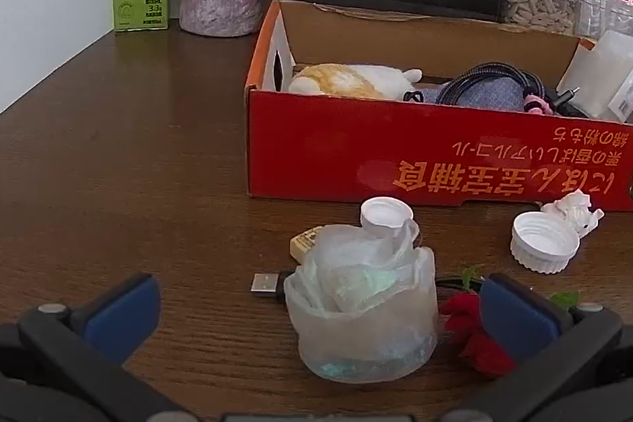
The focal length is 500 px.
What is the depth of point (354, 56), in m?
0.489
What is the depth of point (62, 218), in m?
0.266
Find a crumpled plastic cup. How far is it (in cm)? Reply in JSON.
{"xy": [362, 309], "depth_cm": 16.7}
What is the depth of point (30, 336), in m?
0.077
